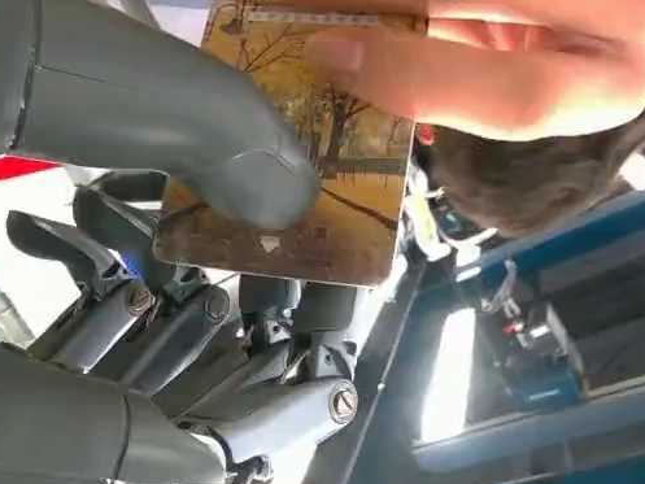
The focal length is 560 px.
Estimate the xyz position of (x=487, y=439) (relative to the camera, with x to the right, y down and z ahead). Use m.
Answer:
(0.703, 0.845, 2.371)

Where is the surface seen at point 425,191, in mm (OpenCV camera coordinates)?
(356, -174, 1989)

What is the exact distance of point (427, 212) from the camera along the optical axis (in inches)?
82.87

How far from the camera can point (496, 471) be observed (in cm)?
240.5

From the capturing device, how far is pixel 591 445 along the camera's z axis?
7.522 ft

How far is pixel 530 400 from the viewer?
212.7 cm

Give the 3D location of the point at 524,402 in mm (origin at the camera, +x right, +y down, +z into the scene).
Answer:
(778, 621, 2147)

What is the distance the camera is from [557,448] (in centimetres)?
234.2

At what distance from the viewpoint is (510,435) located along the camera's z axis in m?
2.33

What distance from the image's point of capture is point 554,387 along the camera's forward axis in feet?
6.88

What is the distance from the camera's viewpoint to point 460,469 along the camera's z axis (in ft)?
8.18

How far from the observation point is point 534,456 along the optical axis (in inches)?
93.30
